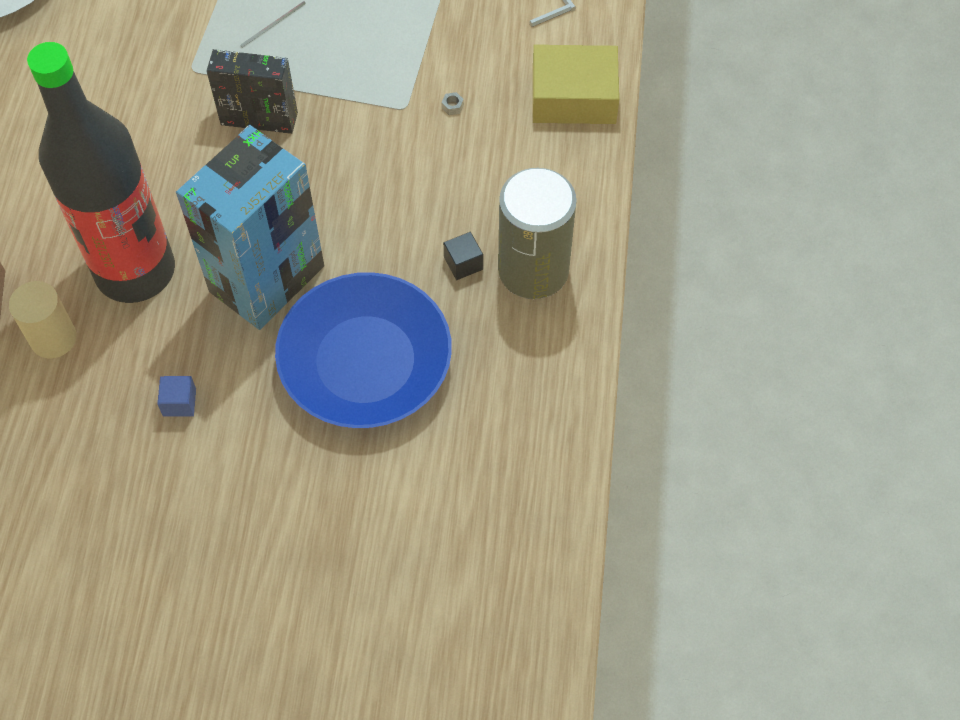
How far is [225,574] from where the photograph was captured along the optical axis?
1195 millimetres

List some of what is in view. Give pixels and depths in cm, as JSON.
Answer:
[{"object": "box", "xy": [252, 91], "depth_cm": 135.2}]

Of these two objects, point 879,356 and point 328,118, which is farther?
point 879,356

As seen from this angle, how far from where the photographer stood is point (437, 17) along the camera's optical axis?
147.2 cm

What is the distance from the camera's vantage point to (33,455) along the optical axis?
1.245m

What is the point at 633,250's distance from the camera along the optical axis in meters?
2.297

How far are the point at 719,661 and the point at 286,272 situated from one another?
1003 millimetres

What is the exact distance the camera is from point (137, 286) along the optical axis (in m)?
1.294

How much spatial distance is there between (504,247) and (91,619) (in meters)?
0.471

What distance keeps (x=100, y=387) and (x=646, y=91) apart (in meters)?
1.411

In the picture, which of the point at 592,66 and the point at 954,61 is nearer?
the point at 592,66

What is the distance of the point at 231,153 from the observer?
1193mm

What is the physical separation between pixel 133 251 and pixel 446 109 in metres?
0.349

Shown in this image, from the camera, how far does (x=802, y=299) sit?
7.398 ft

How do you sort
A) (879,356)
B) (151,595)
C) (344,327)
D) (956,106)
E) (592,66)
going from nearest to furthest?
(151,595), (344,327), (592,66), (879,356), (956,106)

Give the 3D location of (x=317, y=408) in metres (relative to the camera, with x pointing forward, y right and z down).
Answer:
(1.244, -0.141, 0.042)

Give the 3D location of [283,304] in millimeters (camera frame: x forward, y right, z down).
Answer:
(1310, -180, -51)

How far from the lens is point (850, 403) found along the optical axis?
217.1 centimetres
